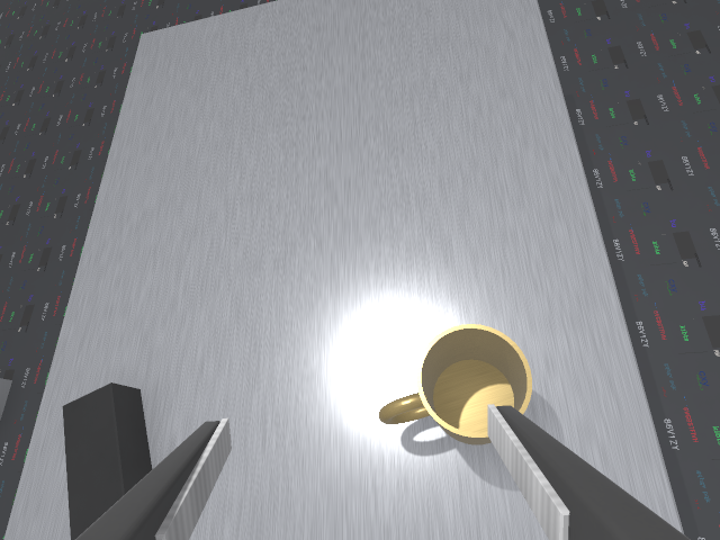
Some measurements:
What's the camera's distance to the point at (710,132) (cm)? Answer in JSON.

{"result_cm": 117.8}

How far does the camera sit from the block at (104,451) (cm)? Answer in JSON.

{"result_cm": 38.8}

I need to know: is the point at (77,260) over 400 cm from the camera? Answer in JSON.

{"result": false}

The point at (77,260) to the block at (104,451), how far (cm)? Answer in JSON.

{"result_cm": 137.4}

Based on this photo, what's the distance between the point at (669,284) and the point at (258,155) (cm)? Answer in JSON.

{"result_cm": 101.6}

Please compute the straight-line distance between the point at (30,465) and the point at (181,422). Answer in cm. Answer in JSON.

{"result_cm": 17.0}

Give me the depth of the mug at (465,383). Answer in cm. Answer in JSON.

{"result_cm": 37.9}

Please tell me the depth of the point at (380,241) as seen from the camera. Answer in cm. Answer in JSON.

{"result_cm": 45.8}

